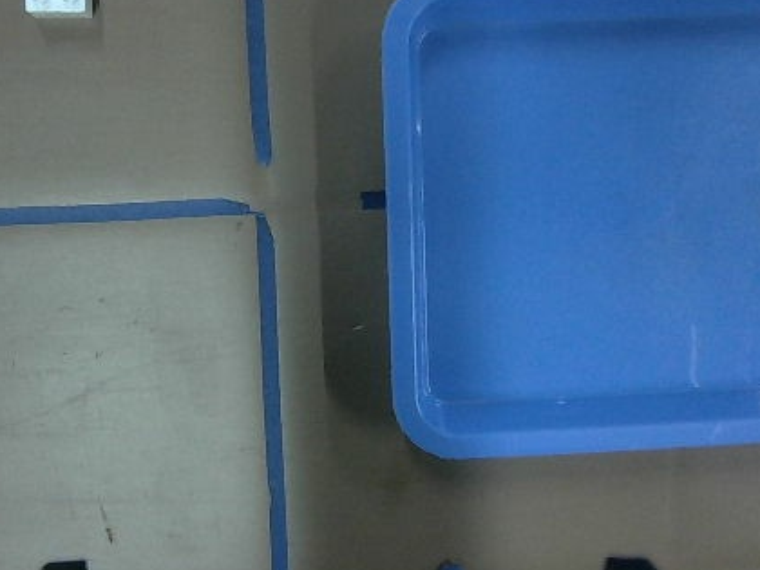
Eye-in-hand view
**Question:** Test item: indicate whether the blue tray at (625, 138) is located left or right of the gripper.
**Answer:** right

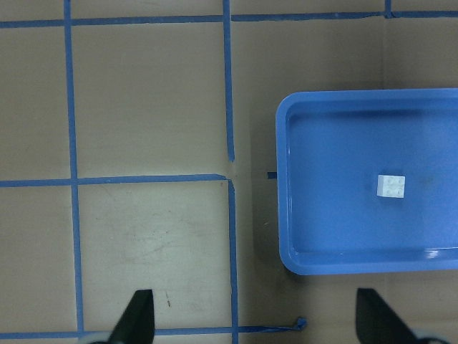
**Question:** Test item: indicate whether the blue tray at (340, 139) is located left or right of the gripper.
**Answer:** right

